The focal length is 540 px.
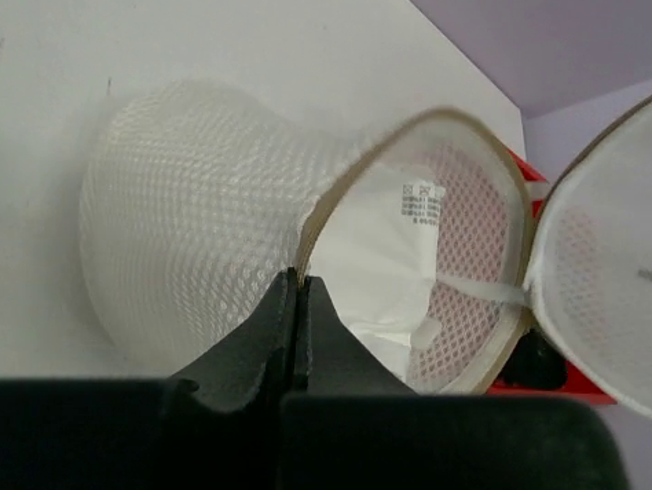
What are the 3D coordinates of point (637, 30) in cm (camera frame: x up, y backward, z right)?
(30.5, -74.9, 44.5)

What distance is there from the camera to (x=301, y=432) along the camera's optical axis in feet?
0.110

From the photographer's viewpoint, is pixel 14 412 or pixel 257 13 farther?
pixel 257 13

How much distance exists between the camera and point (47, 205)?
298 millimetres

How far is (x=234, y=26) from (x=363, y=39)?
0.196 m

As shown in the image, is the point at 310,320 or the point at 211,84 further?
the point at 211,84

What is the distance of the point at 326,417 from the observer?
0.033 meters

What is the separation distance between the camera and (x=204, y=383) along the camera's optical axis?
77 millimetres

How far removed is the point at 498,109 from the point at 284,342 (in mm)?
853

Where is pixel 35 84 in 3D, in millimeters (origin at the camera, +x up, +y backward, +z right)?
(92, -303, -168)

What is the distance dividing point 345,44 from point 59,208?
1.181 feet

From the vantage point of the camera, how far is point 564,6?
706 millimetres

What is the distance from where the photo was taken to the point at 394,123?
1.976 ft

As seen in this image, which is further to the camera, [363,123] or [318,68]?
[363,123]

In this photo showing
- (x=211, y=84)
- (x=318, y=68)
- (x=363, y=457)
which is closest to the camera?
(x=363, y=457)

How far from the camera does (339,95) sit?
53.1 cm

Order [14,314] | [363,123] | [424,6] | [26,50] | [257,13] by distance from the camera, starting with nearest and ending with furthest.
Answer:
[14,314] < [26,50] < [257,13] < [363,123] < [424,6]

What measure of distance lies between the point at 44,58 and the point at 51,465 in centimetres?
33.9

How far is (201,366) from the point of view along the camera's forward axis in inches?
3.35

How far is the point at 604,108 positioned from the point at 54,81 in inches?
34.46

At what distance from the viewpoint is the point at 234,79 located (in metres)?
0.424

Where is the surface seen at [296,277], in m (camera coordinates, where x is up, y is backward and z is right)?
(-0.008, -0.140, -0.008)

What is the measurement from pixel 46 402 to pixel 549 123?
3.419 ft
